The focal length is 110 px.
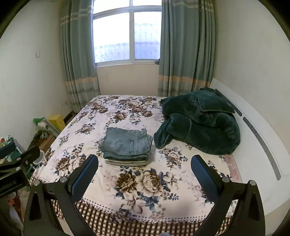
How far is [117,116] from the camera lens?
1265mm

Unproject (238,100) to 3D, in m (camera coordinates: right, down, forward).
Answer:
(0.987, -0.226, 0.835)

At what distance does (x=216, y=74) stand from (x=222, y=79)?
21.4 cm

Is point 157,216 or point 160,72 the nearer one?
point 157,216

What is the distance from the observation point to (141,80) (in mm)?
1765

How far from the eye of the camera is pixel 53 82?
1.49 m

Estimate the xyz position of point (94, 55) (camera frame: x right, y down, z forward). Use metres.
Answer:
(-0.931, -1.264, 1.681)

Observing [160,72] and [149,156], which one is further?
[160,72]

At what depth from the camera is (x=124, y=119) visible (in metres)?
1.22

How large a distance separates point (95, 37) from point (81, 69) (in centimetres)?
65.5

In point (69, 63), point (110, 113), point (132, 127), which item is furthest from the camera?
point (69, 63)

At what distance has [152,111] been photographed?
134.4 cm

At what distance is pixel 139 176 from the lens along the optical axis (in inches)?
27.42

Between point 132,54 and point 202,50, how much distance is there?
1.13 metres

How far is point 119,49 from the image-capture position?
1640 millimetres

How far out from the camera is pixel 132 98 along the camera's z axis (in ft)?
5.29

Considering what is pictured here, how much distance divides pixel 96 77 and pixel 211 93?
1840 millimetres
